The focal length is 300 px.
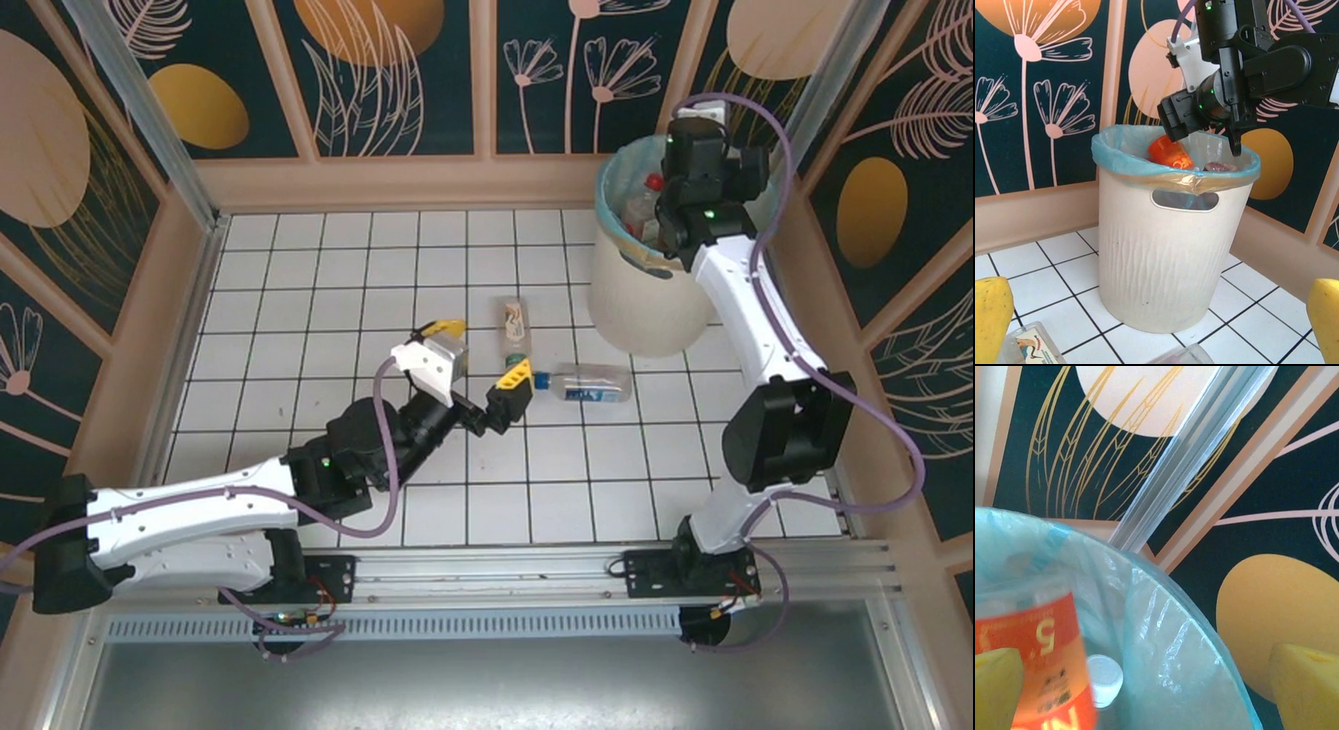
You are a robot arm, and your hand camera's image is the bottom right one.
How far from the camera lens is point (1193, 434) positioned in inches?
16.00

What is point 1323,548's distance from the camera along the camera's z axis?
1.046 feet

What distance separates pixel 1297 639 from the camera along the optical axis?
0.341 meters

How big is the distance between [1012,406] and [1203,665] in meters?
0.293

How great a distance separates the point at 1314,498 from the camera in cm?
32.3

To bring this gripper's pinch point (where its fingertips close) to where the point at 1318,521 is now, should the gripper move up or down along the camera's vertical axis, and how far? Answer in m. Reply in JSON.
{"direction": "up", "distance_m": 0.063}

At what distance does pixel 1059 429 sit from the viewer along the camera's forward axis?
332mm

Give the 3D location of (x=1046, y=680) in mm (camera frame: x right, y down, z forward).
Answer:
(-51, 61, 134)

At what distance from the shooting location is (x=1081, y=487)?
16.42 inches

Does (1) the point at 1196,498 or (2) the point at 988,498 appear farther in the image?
(1) the point at 1196,498

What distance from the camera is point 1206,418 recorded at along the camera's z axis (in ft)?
1.283

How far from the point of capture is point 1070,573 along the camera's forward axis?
19.5 centimetres

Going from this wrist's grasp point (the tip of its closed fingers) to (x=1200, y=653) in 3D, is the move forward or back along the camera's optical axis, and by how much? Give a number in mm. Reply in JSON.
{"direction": "forward", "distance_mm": 85}

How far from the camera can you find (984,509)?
0.157m

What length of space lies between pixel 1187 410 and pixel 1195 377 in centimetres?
4.2

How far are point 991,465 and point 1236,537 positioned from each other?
309 millimetres

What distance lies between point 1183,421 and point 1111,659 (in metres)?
0.322

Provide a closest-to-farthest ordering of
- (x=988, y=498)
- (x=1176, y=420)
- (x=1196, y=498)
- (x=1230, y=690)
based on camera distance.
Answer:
(x=1230, y=690) < (x=988, y=498) < (x=1176, y=420) < (x=1196, y=498)

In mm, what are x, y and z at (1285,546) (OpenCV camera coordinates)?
(145, -2, 348)

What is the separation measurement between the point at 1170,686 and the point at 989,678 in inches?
5.29

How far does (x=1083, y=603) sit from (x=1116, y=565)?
4.3cm

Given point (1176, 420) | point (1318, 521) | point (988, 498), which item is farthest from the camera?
point (1176, 420)

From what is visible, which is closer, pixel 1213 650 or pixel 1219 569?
pixel 1213 650

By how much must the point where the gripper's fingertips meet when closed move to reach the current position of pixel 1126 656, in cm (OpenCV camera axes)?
(-1.7, 4.0, 11.2)

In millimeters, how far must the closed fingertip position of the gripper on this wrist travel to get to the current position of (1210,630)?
98

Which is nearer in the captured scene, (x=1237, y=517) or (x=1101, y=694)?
(x=1101, y=694)

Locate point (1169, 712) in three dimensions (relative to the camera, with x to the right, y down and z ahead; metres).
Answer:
(0.008, 0.102, 0.185)
